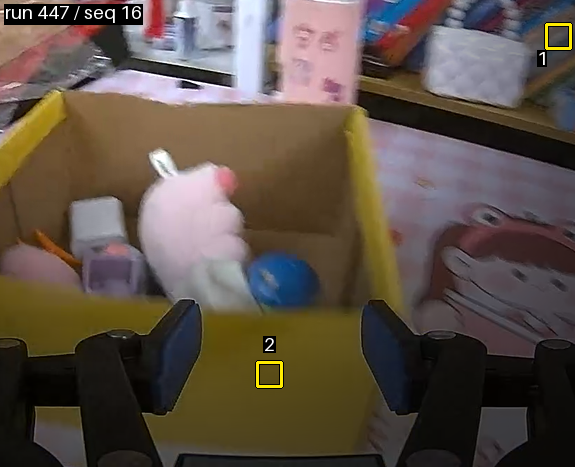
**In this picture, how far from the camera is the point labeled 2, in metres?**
0.233

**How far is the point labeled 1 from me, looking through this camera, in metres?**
0.597

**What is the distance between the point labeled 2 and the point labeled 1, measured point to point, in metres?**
0.612

